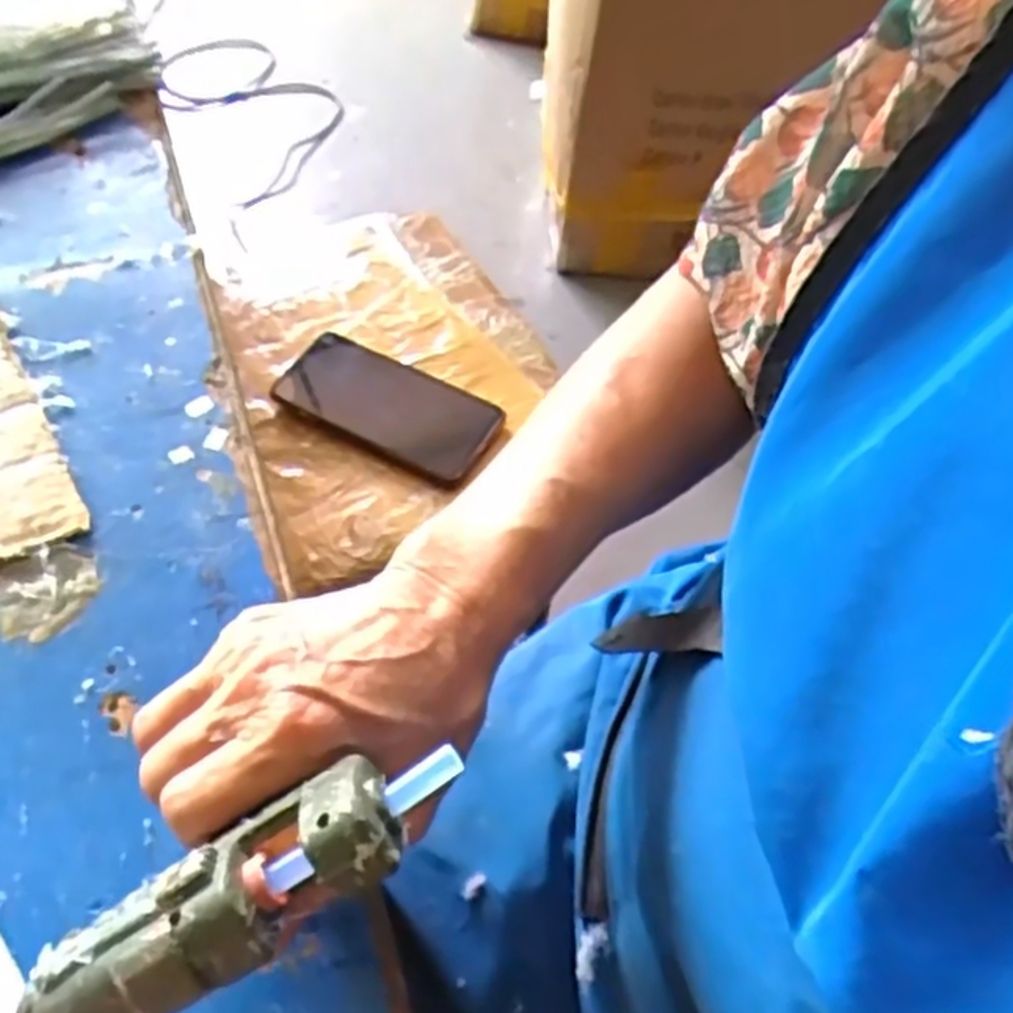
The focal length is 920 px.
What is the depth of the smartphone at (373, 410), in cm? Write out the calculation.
Edges: (295, 360), (484, 454)
Actual size across the line of sight ≈ 16.2 cm
Apparent size = √((484 − 295)² + (454 − 360)²) = 211 px
Depth = focal length × actual size / apparent size = 920 × 16.2 / 211 = 70.6 cm
